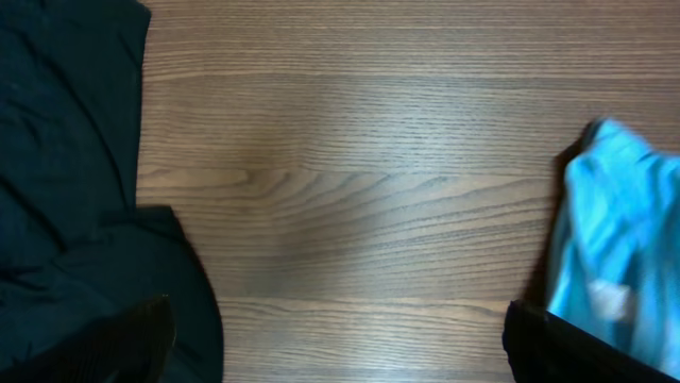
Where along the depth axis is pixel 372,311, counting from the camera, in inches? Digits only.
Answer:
13.2
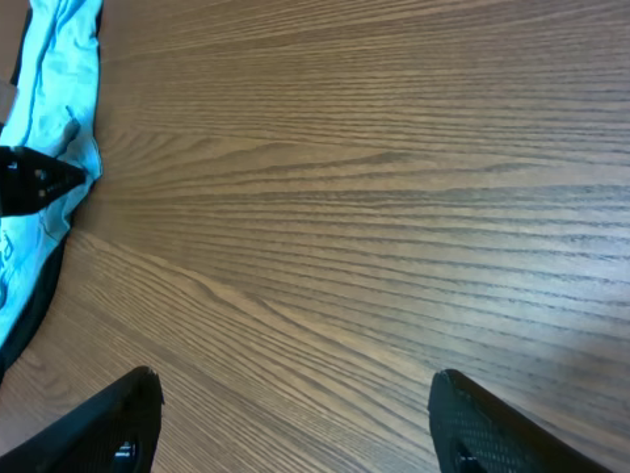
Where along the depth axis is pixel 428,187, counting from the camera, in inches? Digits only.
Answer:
10.3
